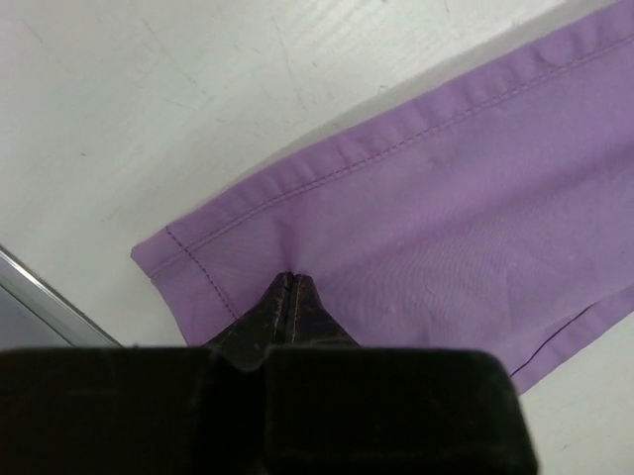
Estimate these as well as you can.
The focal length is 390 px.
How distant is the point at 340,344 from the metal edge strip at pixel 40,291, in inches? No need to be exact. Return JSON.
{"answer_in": 5}
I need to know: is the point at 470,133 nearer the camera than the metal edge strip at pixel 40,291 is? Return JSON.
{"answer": true}
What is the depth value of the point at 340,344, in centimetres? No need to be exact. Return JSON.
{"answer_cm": 8}
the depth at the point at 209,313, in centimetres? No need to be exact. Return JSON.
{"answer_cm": 15}
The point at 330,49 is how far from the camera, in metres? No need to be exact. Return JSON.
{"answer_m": 0.12}
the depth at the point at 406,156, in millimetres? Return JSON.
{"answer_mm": 132}
